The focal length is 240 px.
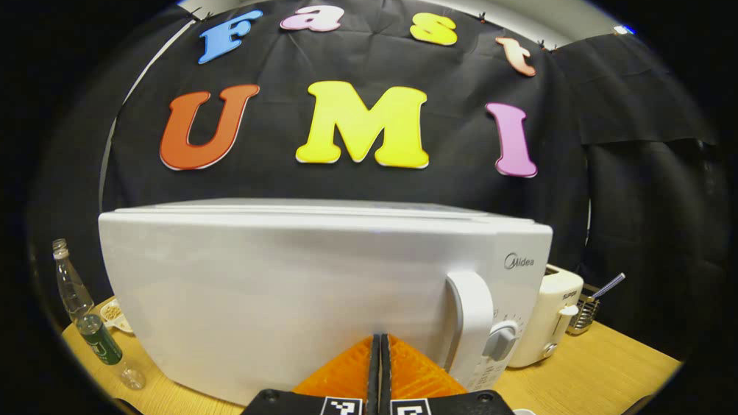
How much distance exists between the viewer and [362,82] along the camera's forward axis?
59.1cm

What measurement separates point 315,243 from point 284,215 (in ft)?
0.08

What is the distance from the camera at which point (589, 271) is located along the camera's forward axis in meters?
0.52

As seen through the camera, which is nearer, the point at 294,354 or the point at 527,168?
the point at 294,354

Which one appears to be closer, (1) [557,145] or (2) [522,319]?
(2) [522,319]

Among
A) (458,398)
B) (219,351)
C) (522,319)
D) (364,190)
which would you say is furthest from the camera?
(364,190)

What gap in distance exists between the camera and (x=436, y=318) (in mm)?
123

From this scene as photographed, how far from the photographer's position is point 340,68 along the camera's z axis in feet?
1.91

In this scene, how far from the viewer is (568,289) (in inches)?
7.28

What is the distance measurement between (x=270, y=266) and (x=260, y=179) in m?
0.49

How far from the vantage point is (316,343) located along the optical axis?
0.12 metres

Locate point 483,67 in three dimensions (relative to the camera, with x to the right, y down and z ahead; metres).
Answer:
(0.389, -0.600, 0.640)

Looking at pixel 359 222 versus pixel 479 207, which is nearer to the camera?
pixel 359 222

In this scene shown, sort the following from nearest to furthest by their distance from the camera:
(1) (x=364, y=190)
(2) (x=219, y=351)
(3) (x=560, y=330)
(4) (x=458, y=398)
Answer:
(4) (x=458, y=398)
(2) (x=219, y=351)
(3) (x=560, y=330)
(1) (x=364, y=190)

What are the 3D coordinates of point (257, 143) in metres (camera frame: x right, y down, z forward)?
(-0.285, -0.192, 0.535)

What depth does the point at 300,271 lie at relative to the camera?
113 millimetres

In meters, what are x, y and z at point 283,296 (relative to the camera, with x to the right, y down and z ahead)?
(-0.047, 0.053, 0.113)

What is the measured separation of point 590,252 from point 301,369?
0.94 m

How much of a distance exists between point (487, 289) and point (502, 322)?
6.4 centimetres

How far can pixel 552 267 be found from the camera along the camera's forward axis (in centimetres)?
26.1

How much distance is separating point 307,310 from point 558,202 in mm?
820

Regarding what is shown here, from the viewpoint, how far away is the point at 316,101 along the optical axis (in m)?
0.57

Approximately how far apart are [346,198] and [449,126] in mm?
370
